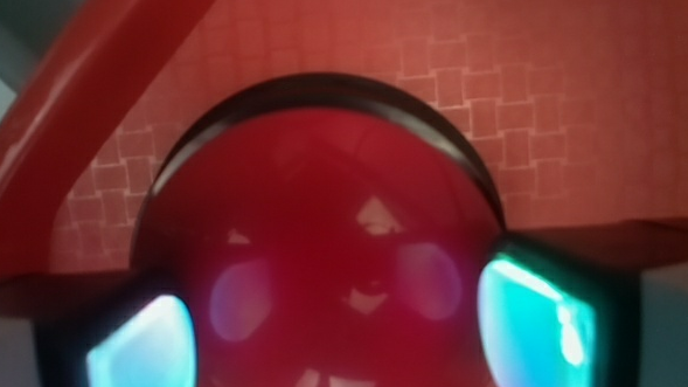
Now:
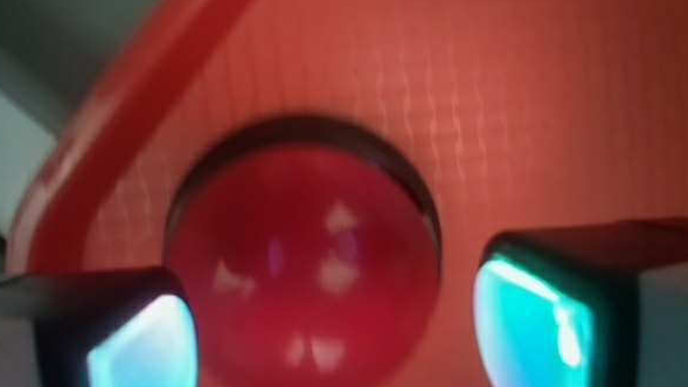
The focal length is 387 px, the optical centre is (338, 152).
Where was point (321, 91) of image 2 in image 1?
[352, 45]
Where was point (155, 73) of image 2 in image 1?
[137, 8]
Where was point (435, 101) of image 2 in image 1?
[498, 61]
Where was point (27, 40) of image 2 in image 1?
out of view
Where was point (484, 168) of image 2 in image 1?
[559, 151]
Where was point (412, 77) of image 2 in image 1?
[470, 29]
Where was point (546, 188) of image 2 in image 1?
[635, 179]
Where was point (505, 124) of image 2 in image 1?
[587, 94]
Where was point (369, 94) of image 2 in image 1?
[414, 49]
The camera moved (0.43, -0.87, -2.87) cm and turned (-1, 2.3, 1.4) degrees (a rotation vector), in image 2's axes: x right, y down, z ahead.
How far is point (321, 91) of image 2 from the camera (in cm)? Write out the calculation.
Same point in image 1: (352, 45)
Lens distortion: small
Corrected for the turn = (352, 45) rotated by (1, -2.3, -1.4) degrees = (334, 38)
Disparity in y = 38 − 91 = -53 px
Pixels from centre = 38 − 152 = -114 px
Depth = (focal length × move down − pixels from centre × move ahead) ÷ disparity = (387 × (-0.87) − (-114) × (-2.87)) ÷ (-53) = (-336.69 − 327.18) ÷ (-53) = -663.87 ÷ (-53) = 12.5 cm
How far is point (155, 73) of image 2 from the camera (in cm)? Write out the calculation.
Same point in image 1: (137, 8)
Lens distortion: small
Corrected for the turn = (137, 8) rotated by (1, -2.3, -1.4) degrees = (112, 2)
Disparity in y = 2 − 73 = -71 px
Pixels from centre = 2 − 152 = -150 px
Depth = (focal length × move down − pixels from centre × move ahead) ÷ disparity = (387 × (-0.87) − (-150) × (-2.87)) ÷ (-71) = (-336.69 − 430.5) ÷ (-71) = -767.19 ÷ (-71) = 10.8 cm
